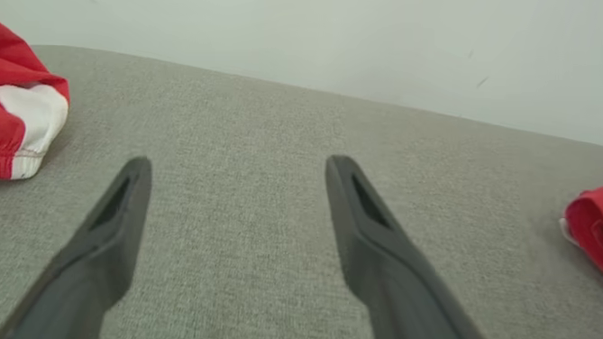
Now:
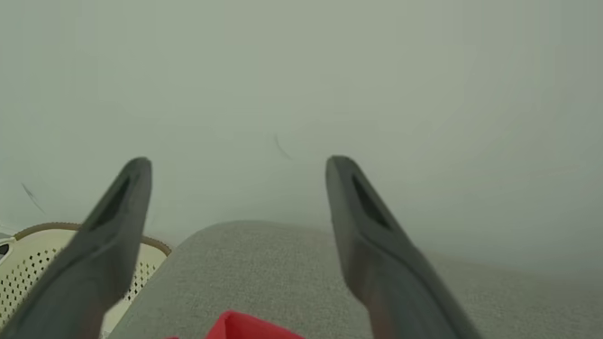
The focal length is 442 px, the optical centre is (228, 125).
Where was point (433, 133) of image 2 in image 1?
out of view
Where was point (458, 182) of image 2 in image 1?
[236, 24]
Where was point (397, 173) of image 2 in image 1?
[187, 18]
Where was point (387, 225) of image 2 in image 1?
on the gripper
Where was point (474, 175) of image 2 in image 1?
[248, 17]
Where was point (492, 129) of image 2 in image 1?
out of view
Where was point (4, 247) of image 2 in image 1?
out of view
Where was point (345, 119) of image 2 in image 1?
out of view
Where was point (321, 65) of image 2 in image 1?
out of view
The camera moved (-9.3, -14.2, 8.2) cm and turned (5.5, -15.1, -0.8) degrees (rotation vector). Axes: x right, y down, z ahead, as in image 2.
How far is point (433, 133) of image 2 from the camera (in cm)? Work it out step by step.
In image 1: out of view, so can't triangulate
Estimated depth ≈ 48.5 cm
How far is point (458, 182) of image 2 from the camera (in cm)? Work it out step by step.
In image 1: (236, 24)
Lens distortion: small
With the camera's turn undone = (236, 24) rotated by (-5.5, 15.1, 0.8) degrees = (356, 66)
Disparity in y = 66 - 182 = -116 px
Pixels from centre = 66 - 125 = -59 px
Depth = (focal length * move down - pixels from centre * move ahead) / disparity = (442 * (-14.2) - (-59) * 8.2) / (-116) = (-6276.4 - (-483.8)) / (-116) = -5792.6 / (-116) = 49.9 cm
